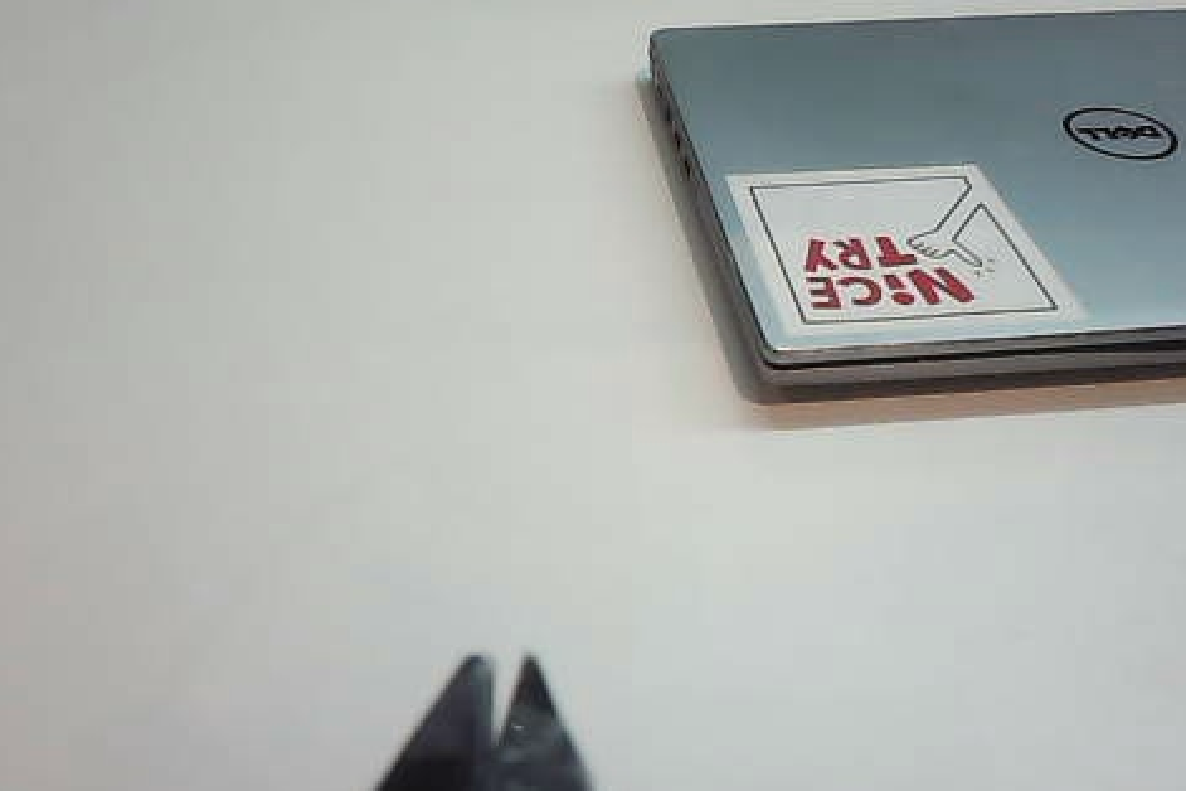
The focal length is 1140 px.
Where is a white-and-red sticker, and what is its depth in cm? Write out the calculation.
Location: (902, 243)
Edge pixels: (754, 251), (1031, 240)
Size in pixels = sqrt((1031 - 754)^2 + (251 - 240)^2) = 277 px
Actual size ≈ 9.0 cm
Distance from the camera = focal length * actual size / size in pixels = 1140 * 9.0 / 277 = 37.0 cm
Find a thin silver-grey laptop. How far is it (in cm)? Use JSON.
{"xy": [1114, 190], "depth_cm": 39.4}
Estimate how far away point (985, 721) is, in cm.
24.6
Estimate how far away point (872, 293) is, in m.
0.341
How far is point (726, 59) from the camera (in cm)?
47.7
